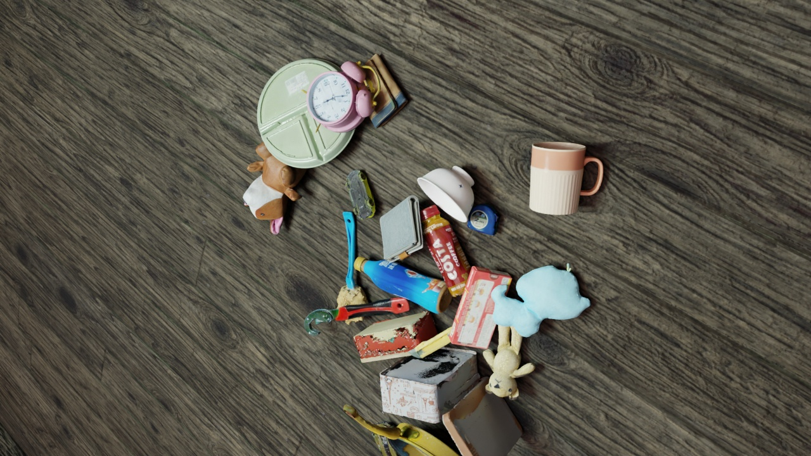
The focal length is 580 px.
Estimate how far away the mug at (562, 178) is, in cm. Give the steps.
Edge pixels: (530, 177), (603, 177)
Actual span ≈ 11.8 cm
Span in the image = 603 - 530 = 73 px
Distance from the camera = focal length · actual span / span in the image = 580 · 11.8 / 73 = 93.8 cm
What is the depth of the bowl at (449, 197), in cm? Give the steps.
Edge pixels: (419, 177), (467, 221)
Actual span ≈ 11.9 cm
Span in the image = √((467 - 419)² + (221 - 177)²) = 65 px
Distance from the camera = focal length · actual span / span in the image = 580 · 11.9 / 65 = 106.2 cm
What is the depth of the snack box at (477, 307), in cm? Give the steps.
Edge pixels: (493, 270), (466, 346)
Actual span ≈ 15.0 cm
Span in the image = √((493 - 466)² + (346 - 270)²) = 81 px
Distance from the camera = focal length · actual span / span in the image = 580 · 15.0 / 81 = 107.4 cm
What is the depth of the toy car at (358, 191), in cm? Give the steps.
Edge pixels: (353, 170), (367, 218)
Actual span ≈ 10.4 cm
Span in the image = √((367 - 353)² + (218 - 170)²) = 50 px
Distance from the camera = focal length · actual span / span in the image = 580 · 10.4 / 50 = 120.6 cm
